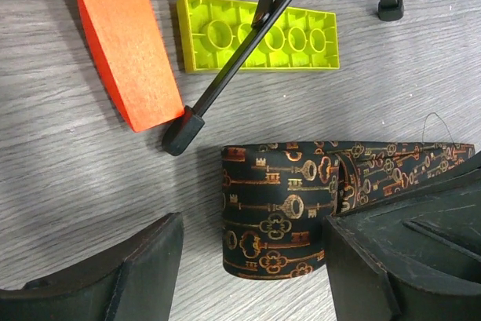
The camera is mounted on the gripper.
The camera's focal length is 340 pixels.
Which way along the left-right axis of the frame is the hand from the lime Lego plate at (297, 48)? Answer in JSON.
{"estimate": "left"}
In the picture, would the orange block at (119, 23) be moved right or left to get to the lime Lego plate at (297, 48)? Answer in JSON.
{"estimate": "right"}
If the lime Lego plate at (297, 48) were pushed to the orange block at (119, 23), would it move closer to the viewer or farther from the viewer? Answer in JSON.
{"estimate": "closer"}
